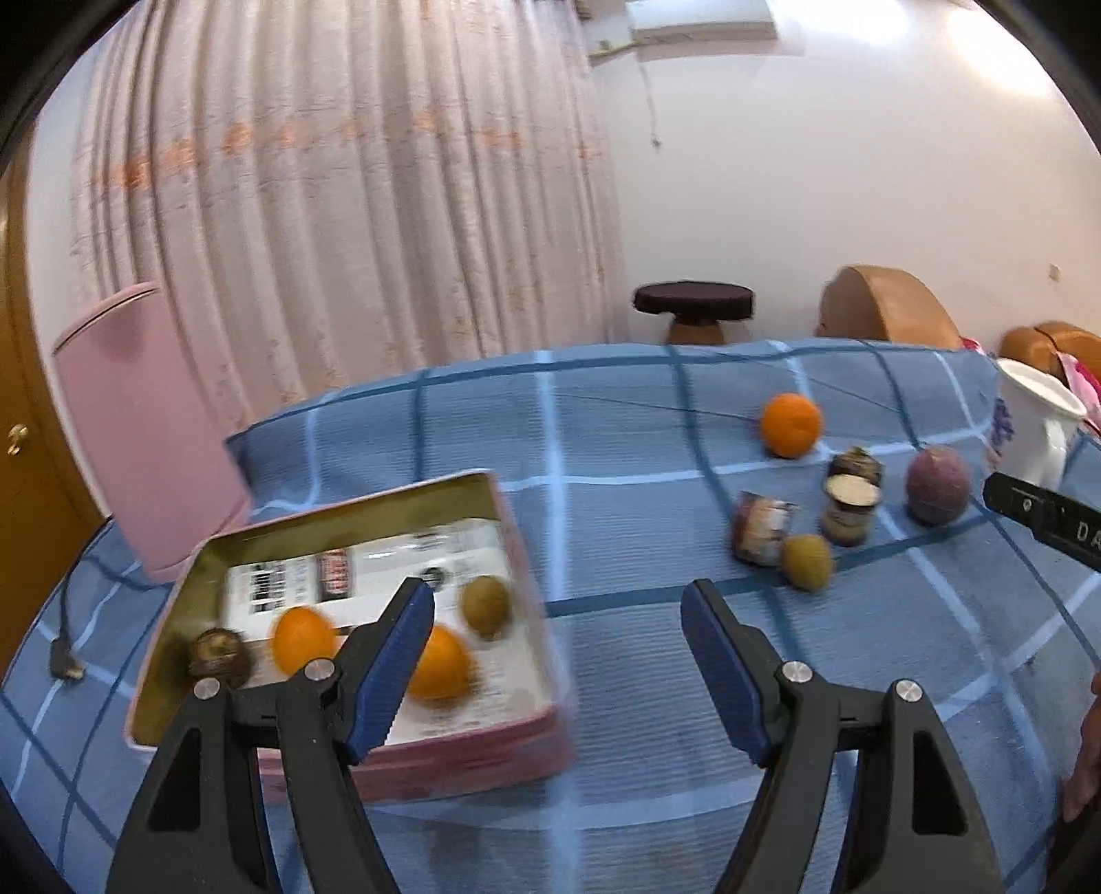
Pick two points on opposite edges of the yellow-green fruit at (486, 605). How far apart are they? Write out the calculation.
Physical span ≈ 2.8 cm
Endpoints: (471, 580), (502, 632)
Apparent span = sqrt((502 - 471)^2 + (632 - 580)^2) = 61 px
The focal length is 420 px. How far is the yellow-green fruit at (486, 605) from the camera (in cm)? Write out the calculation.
Depth = focal length * physical span / apparent span = 420 * 2.8 / 61 = 19.3 cm
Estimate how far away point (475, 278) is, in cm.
134.8
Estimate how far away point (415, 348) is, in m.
1.250
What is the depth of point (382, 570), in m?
0.229
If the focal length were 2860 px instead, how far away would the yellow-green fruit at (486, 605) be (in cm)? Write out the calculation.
Depth = focal length * physical span / apparent span = 2860 * 2.8 / 61 = 131.3 cm
